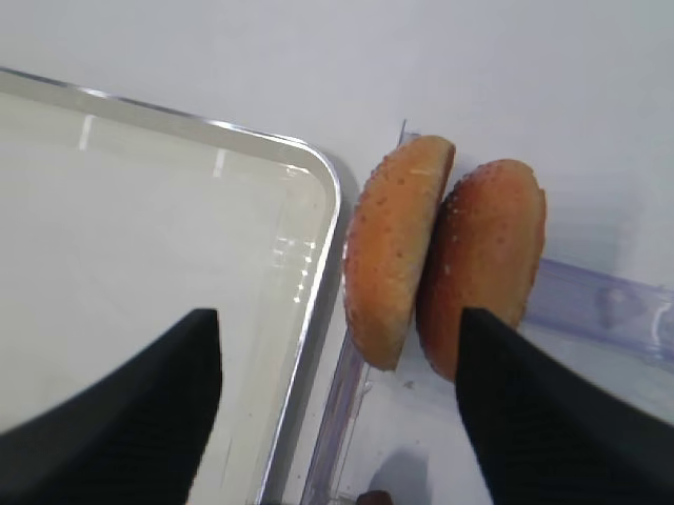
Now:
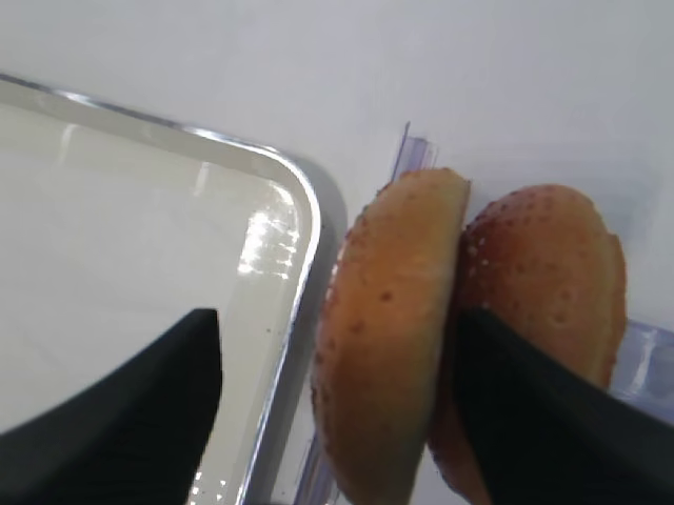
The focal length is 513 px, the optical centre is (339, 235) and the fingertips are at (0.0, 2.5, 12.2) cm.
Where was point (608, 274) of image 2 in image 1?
[534, 212]
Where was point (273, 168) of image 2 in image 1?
[299, 156]
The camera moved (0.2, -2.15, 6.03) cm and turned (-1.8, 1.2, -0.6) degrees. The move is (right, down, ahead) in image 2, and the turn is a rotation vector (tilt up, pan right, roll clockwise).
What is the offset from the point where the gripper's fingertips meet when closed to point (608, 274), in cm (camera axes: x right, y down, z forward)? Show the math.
In image 1: (534, 212)
Lens distortion: small
With the camera's turn undone = (534, 212) rotated by (1.8, -1.2, 0.6) degrees = (522, 198)
Disparity in x = 522 - 608 = -86 px
Pixels from centre = 522 - 339 = 183 px
Depth = (focal length × move right - pixels from centre × move ahead) / disparity = (513 × 0.2 - 183 × 6.03) / (-86) = (102.6 - 1103.49) / (-86) = -1000.89 / (-86) = 11.6 cm
Right of the camera = (x - centre x) × depth / focal length = (608 - 339) × 11.6 / 513 = 6.1 cm
Down from the camera = (y - centre y) × depth / focal length = (274 - 235) × 11.6 / 513 = 0.9 cm
Offset = (right, down, depth) - fingertips = (6.1, 0.9, 11.6) - (0.0, 2.5, 12.2) = (6.1, -1.6, -0.6) cm
Between the fingers? no
